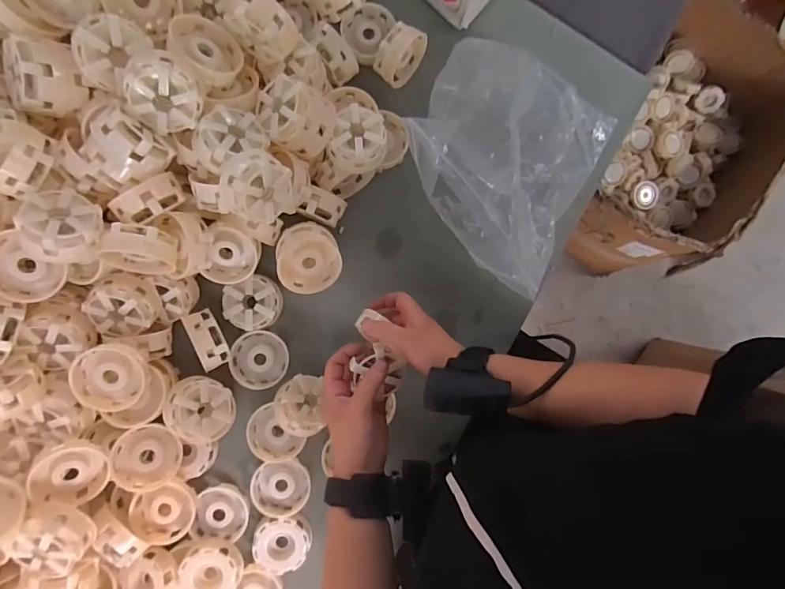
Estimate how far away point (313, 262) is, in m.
0.48
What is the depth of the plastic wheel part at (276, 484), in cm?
53.4
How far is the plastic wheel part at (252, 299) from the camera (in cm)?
53.0
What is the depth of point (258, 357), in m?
0.53
